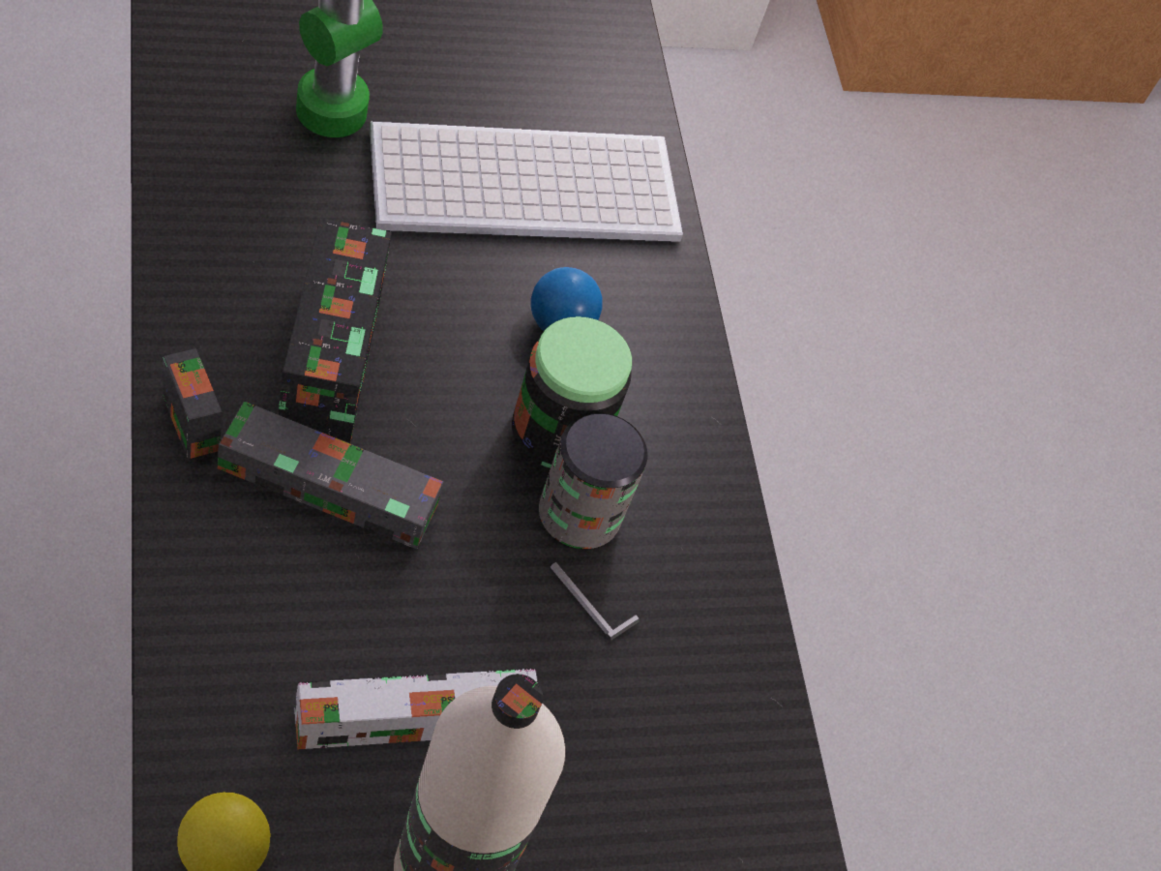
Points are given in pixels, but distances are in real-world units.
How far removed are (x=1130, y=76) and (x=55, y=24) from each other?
1856 millimetres

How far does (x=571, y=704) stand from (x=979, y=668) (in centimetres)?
118.3

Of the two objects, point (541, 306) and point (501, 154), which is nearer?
point (541, 306)

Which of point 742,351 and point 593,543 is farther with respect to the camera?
point 742,351

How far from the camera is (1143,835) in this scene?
2367 millimetres

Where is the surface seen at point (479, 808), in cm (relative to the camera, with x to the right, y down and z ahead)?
(-6.5, 24.0, 112.2)

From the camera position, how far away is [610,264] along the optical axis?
5.578 feet

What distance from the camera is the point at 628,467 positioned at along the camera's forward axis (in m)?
1.44

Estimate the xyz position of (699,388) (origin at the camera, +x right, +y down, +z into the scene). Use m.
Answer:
(0.111, -0.044, 1.638)

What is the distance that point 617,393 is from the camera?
148.4cm

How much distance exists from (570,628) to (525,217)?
1.428ft

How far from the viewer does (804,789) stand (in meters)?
1.43

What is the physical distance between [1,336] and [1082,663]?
5.246ft

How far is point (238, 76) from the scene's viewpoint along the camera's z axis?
1.74 m

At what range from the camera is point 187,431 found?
1455mm

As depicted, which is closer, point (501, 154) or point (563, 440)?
point (563, 440)

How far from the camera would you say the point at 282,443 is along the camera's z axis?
146.8cm
